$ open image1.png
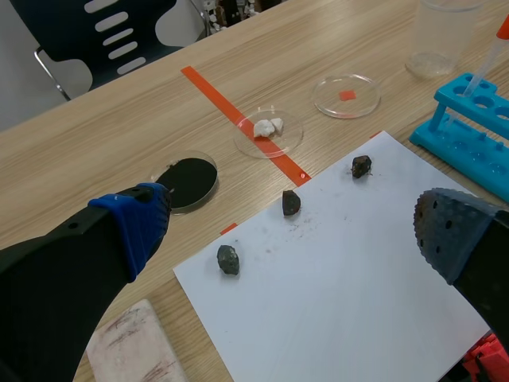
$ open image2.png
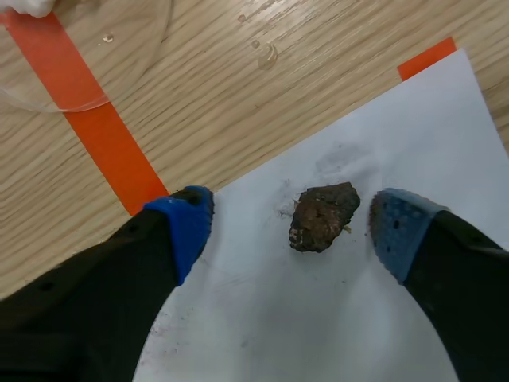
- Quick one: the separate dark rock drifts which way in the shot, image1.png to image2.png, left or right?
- right
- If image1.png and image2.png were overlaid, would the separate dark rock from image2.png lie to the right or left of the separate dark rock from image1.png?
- right
